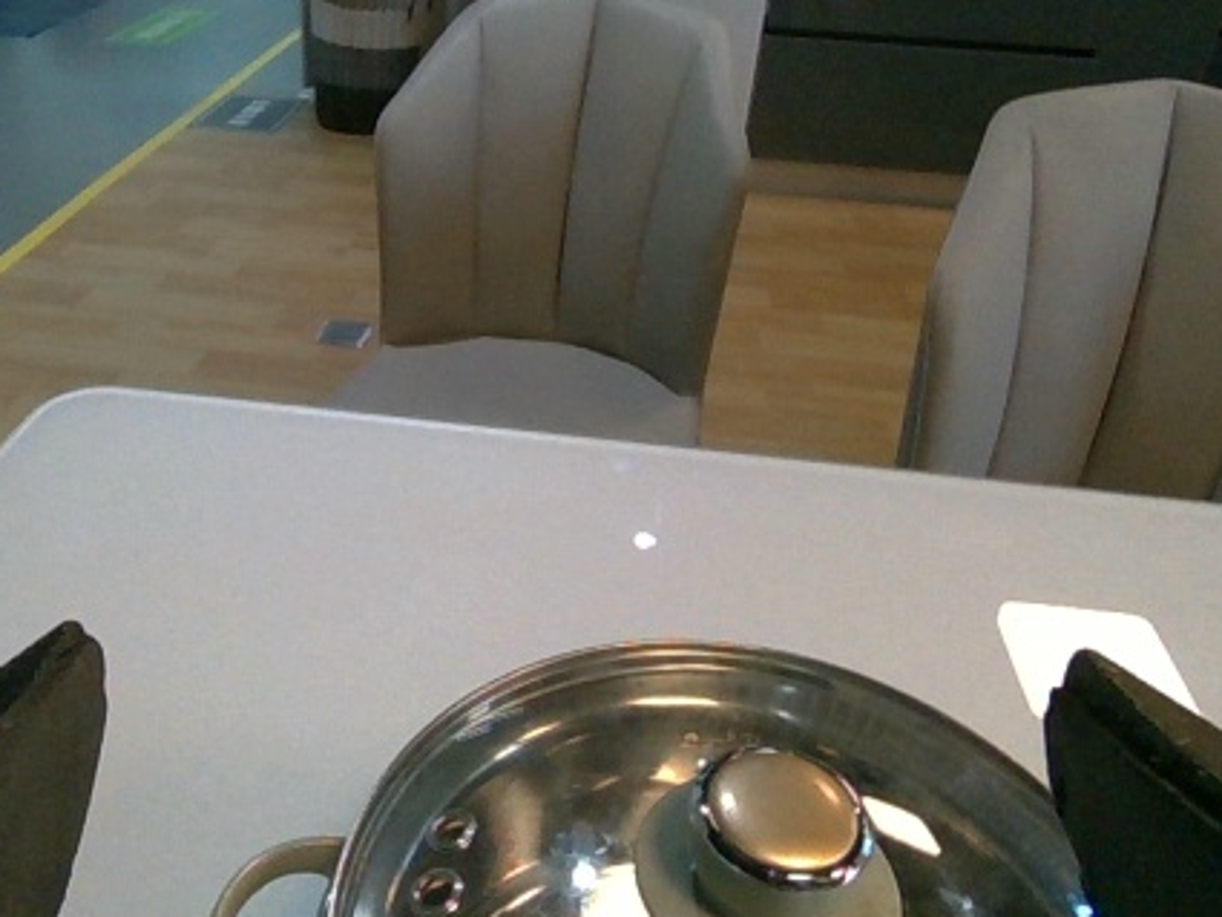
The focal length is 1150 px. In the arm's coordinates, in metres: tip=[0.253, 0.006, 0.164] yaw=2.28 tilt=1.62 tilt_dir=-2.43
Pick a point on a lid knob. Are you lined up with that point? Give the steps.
Lid knob: at (783, 832)
Going straight down, the gripper lands: below the image
Gap right in the image ≈ 0.075 m
Gap up in the image ≈ 0.127 m
Image right, in the arm's axes = (cos(yaw), sin(yaw)) = (cos(2.28), sin(2.28)) = (-0.651, 0.759)
Image up, in the arm's axes = (-sin(yaw), cos(yaw)) = (-0.759, -0.651)
Move = gap right × image right + gap up × image up = 0.075 × (-0.651, 0.759) + 0.127 × (-0.759, -0.651) = (-0.145, -0.026) m
Target = tip + move = (0.253, 0.006) + (-0.145, -0.026) = (0.108, -0.020) m
Length of the move = √((-0.145)² + (-0.026)²) = 0.147 m
Lined up (within 0.02 m)? 0.147 ≥ 0.02, so no
